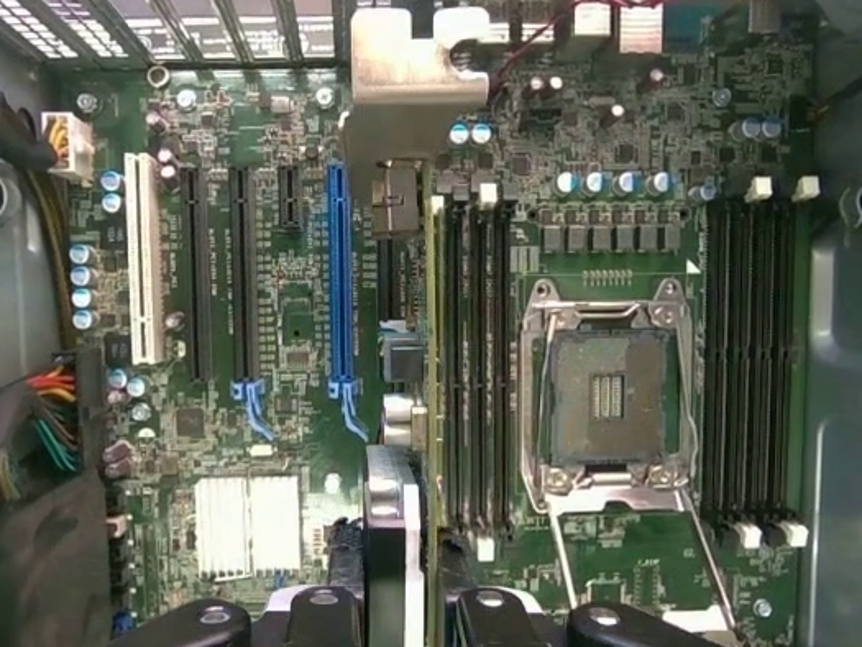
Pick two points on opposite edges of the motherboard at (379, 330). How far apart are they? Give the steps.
Physical size ≈ 31.4 cm
Edge pixels: (78, 325), (804, 338)
Size in the image = sqrt((804 - 78)^2 + (338 - 325)^2) = 726 px
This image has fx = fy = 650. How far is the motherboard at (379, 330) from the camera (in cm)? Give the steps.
Depth = focal length * physical size / size in the image = 650 * 31.4 / 726 = 28.1 cm
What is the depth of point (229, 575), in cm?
28.2
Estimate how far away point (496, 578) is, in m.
0.288
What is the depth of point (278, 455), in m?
0.282
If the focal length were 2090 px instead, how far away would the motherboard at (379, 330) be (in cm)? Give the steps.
Depth = focal length * physical size / size in the image = 2090 * 31.4 / 726 = 90.4 cm
